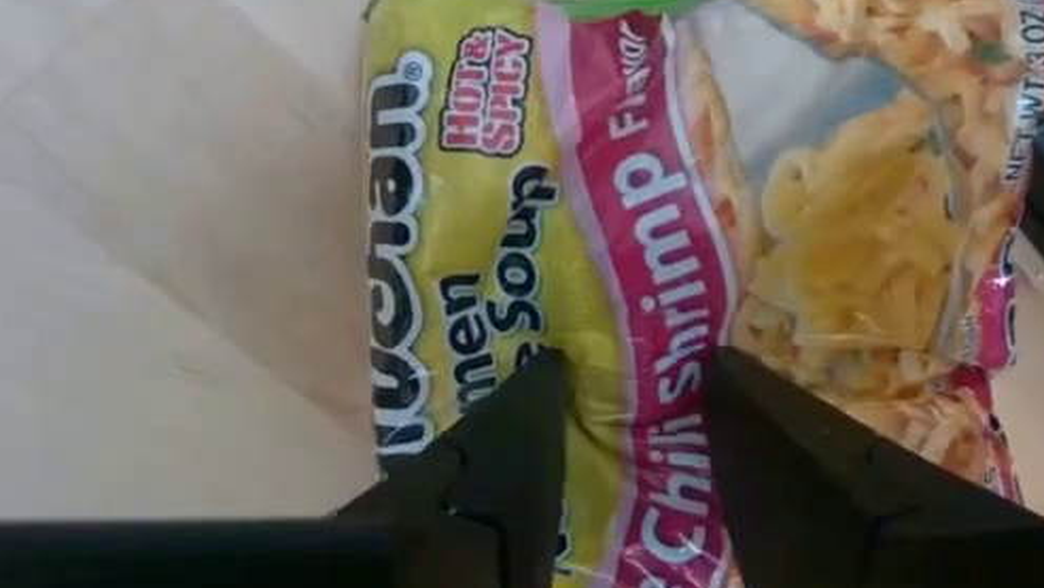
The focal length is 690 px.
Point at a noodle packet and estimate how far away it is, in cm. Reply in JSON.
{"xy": [694, 166], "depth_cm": 9.9}
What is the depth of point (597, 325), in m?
0.10
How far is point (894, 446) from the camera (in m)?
0.07
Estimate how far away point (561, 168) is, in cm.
9.9
